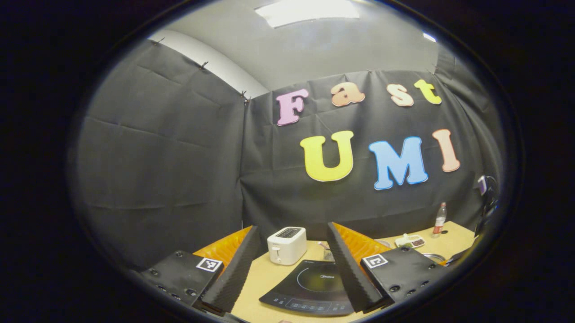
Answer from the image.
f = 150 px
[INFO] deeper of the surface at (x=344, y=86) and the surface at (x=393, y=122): the surface at (x=344, y=86)
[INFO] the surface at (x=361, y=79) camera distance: 0.884 meters
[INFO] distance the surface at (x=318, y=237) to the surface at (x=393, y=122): 0.998 meters
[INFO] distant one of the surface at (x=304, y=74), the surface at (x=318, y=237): the surface at (x=304, y=74)
